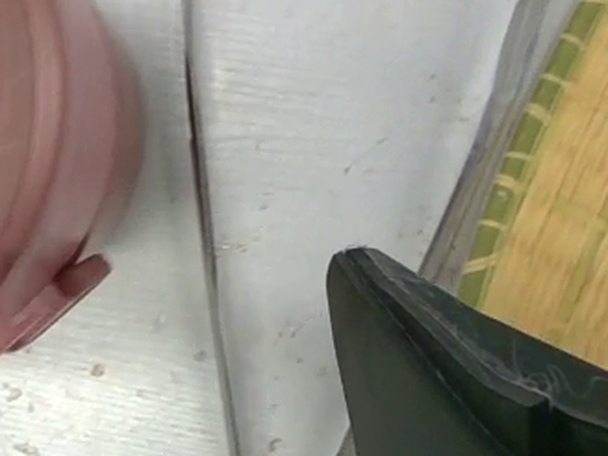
From this vantage point, how far off is the spot at pixel (76, 84)?
1. 7 in
2. 4 in
1.
Work out how far the spot at pixel (149, 97) is from the camera's viewpoint.
1. 13 in
2. 7 in
1.
Depth of the spot at pixel (75, 210) from the viewer?
1. 5 in
2. 8 in
2.
If I'm looking through this camera, how far away is the spot at pixel (21, 204)?
1. 7 in
2. 4 in
1.
